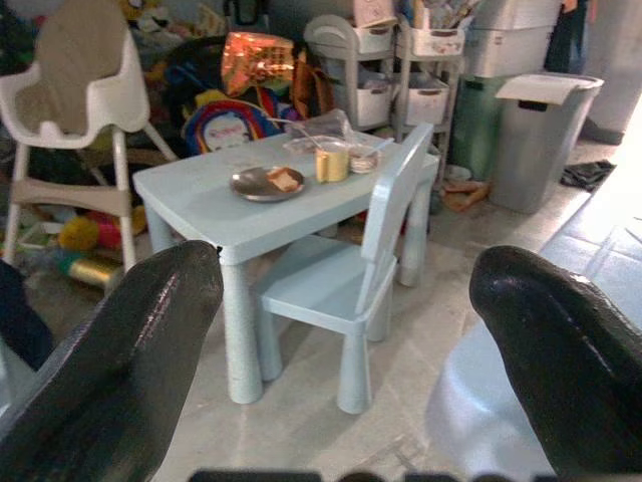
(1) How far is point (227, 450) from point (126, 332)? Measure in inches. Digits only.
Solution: 38.8
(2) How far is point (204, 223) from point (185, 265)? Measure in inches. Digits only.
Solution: 32.3
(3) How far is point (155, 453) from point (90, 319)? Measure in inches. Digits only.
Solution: 1.0
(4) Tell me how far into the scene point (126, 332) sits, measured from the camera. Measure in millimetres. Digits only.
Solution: 62
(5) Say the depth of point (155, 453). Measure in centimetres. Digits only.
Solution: 6.9
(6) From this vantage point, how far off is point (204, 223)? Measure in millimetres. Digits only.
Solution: 867
